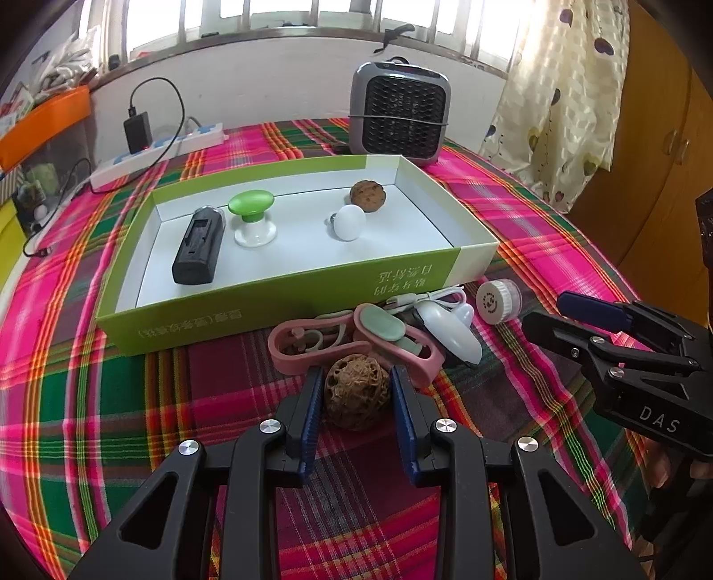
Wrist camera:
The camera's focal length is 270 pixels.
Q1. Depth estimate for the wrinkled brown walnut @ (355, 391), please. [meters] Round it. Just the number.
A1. 0.10

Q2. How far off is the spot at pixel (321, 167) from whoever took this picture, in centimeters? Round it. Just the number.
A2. 22

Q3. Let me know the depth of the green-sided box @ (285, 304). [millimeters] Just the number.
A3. 130

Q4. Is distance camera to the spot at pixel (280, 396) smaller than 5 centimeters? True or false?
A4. false

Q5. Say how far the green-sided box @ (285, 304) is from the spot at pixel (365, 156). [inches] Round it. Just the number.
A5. 7

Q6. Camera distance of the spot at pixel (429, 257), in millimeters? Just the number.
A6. 142

